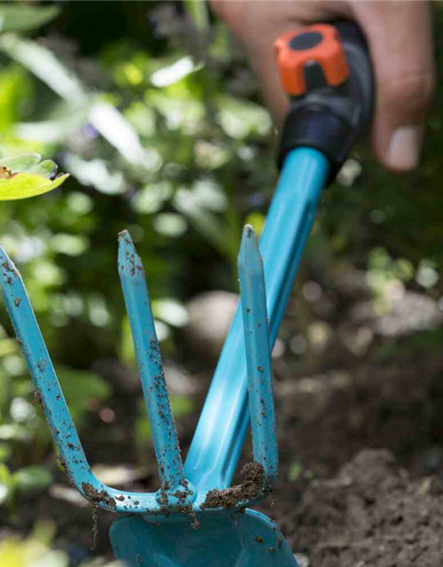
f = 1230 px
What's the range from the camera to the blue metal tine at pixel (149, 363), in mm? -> 419 mm.
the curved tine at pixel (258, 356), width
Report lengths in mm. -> 8 mm.
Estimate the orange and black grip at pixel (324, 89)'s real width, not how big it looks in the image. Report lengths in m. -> 0.040 m.
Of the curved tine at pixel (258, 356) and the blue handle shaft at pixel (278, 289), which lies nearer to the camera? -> The curved tine.
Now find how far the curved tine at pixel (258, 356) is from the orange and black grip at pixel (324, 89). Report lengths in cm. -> 18.5 cm.
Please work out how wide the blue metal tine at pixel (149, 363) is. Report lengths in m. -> 0.007 m.
